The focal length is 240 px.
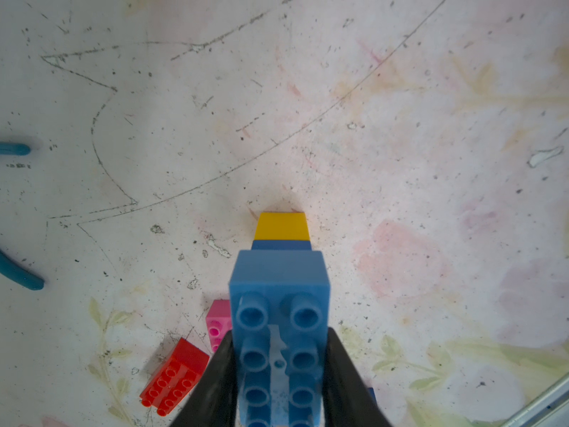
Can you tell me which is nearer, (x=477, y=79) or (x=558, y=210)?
(x=477, y=79)

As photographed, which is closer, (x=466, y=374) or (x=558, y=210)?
(x=558, y=210)

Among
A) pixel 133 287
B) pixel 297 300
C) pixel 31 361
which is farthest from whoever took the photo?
pixel 31 361

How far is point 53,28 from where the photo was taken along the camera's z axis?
14.1cm

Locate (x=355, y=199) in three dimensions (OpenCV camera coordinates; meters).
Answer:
(0.047, -0.009, 0.162)

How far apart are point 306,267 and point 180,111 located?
12.9 cm

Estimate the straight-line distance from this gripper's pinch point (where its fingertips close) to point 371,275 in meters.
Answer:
0.108

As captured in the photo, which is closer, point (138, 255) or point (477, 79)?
point (477, 79)

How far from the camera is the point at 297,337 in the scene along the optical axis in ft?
0.255

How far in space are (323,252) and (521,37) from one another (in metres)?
0.157

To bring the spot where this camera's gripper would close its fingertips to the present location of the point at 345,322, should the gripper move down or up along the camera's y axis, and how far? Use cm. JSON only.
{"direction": "down", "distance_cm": 3.4}

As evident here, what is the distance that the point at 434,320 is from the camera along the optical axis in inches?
7.47

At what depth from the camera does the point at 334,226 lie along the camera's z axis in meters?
0.170

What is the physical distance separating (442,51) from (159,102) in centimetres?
16.9

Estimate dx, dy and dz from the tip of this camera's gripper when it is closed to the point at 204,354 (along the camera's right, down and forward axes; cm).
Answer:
(-7.1, 7.2, 12.2)

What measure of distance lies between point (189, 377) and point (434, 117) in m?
0.256

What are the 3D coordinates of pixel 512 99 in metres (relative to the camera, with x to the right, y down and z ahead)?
(0.129, -0.061, 0.137)

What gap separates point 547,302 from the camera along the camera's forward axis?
0.177m

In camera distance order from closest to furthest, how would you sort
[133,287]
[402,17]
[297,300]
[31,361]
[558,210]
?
[297,300]
[402,17]
[558,210]
[133,287]
[31,361]

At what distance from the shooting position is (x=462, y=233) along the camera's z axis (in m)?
0.165

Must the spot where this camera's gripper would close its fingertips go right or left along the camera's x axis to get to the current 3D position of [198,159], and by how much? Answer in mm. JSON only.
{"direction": "left", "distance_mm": 56}

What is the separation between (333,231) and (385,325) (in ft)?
0.288

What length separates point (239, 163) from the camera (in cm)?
16.0

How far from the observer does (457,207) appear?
6.27 inches

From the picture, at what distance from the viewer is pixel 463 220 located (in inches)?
6.38

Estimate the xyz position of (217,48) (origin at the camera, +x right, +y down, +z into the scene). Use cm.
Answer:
(-3.9, -9.1, 13.8)

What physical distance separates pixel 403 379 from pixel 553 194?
17.1cm
